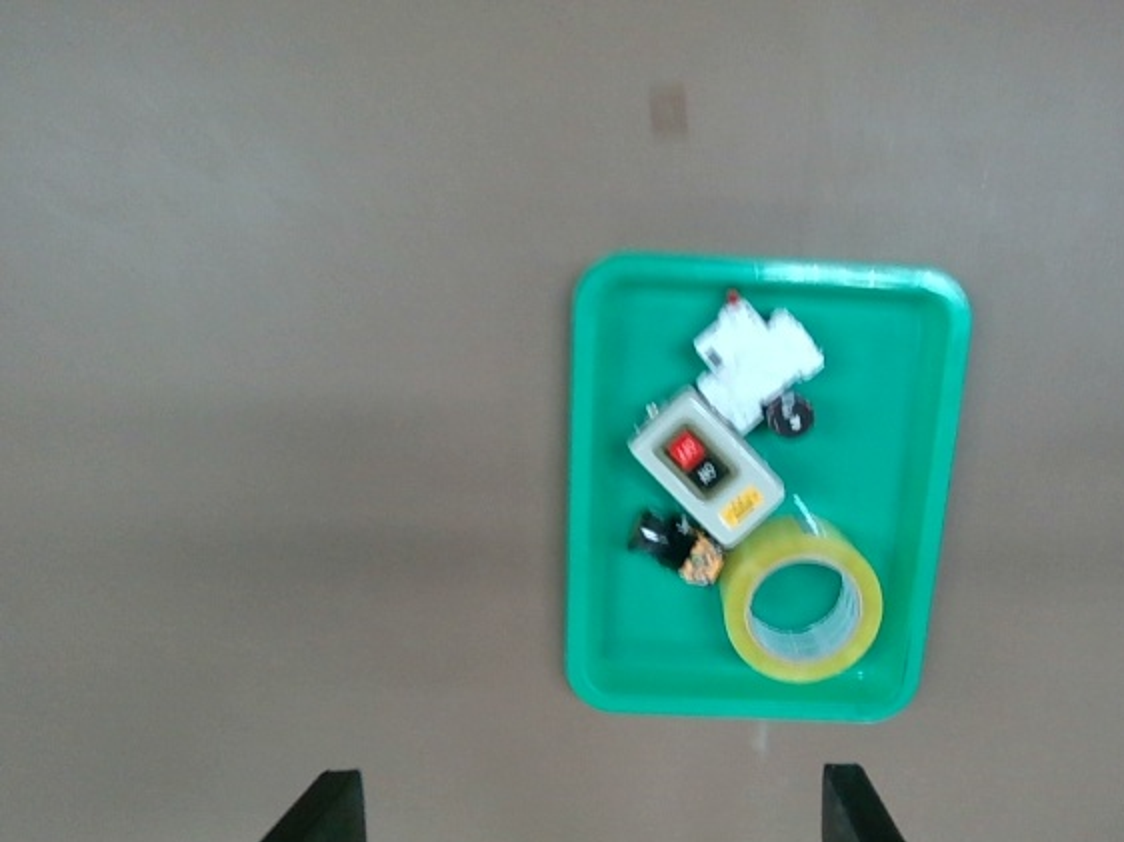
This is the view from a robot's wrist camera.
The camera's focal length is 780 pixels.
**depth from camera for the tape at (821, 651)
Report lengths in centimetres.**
56.1 centimetres

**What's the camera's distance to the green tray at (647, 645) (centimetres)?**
59.9 centimetres

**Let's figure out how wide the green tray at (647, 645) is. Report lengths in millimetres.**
261 millimetres

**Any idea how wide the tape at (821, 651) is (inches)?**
4.7 inches

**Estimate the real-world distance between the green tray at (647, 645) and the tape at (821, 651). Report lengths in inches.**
5.2 inches

